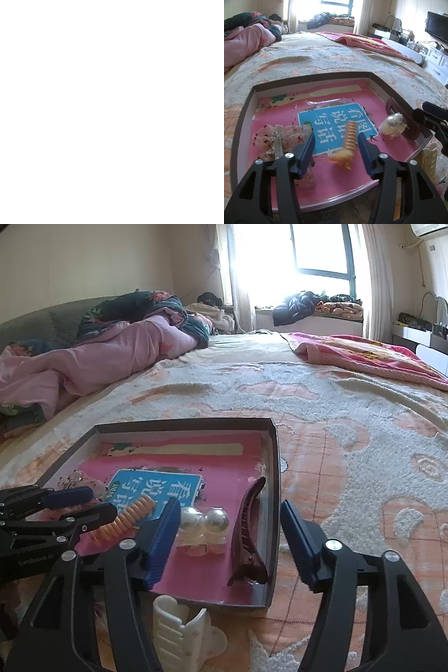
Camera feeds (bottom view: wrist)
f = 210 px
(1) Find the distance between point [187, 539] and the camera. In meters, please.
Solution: 0.139 meters
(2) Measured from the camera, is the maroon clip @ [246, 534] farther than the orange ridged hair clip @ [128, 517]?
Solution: no
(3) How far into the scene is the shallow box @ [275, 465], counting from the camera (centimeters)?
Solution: 20.1 centimeters
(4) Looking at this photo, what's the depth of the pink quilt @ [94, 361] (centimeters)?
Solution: 61.0 centimeters
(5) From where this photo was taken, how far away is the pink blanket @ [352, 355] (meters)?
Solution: 0.582 meters
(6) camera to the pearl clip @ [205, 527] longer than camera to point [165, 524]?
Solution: yes
